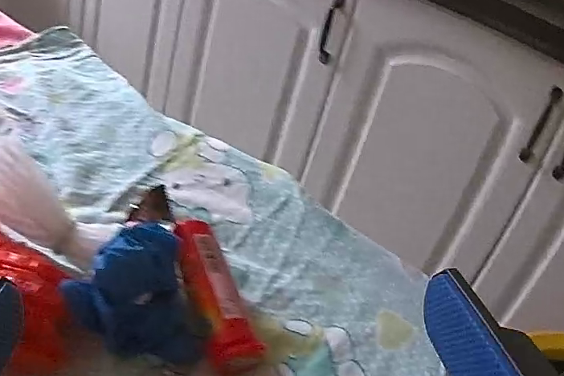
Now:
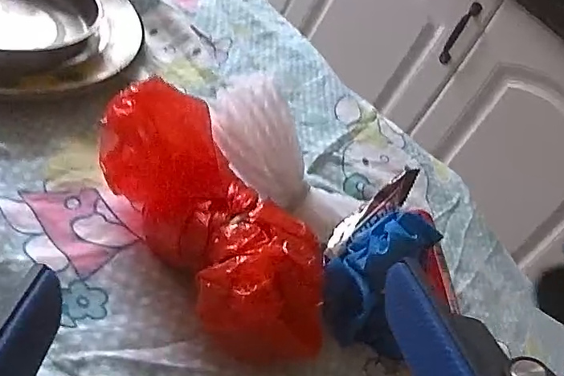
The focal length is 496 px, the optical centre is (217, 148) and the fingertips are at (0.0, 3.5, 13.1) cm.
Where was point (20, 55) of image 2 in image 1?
out of view
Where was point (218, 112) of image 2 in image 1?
out of view
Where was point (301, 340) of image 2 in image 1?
[45, 355]
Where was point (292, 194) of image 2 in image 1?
[58, 234]
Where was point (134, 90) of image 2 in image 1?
out of view
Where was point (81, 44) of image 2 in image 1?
out of view
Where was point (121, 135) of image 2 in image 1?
out of view
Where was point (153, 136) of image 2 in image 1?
out of view
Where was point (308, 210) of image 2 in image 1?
[74, 243]
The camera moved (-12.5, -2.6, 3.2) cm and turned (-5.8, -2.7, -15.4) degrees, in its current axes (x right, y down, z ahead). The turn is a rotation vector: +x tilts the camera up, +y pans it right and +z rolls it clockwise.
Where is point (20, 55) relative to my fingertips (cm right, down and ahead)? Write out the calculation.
Match in image 1: out of view, so can't triangulate
Estimated depth ≈ 25.0 cm
Right of the camera ≈ -10.6 cm
Down from the camera ≈ -5.0 cm
From the fingertips = (right, down, depth) - fingertips = (-10.6, -5.0, 25.0) - (0.0, 3.5, 13.1) = (-10.6, -8.5, 11.9) cm
Is that point where the fingertips would close? no
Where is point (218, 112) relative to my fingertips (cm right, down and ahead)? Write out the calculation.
Match in image 1: out of view, so can't triangulate
Estimated depth ≈ 23.3 cm
Right of the camera = (x - centre x) · depth / focal length = (218 - 217) · 23.3 / 496 = 0.0 cm
Down from the camera = (y - centre y) · depth / focal length = (112 - 148) · 23.3 / 496 = -1.7 cm
From the fingertips = (right, down, depth) - fingertips = (0.0, -1.7, 23.3) - (0.0, 3.5, 13.1) = (0.0, -5.2, 10.2) cm
Is that point where the fingertips would close? no
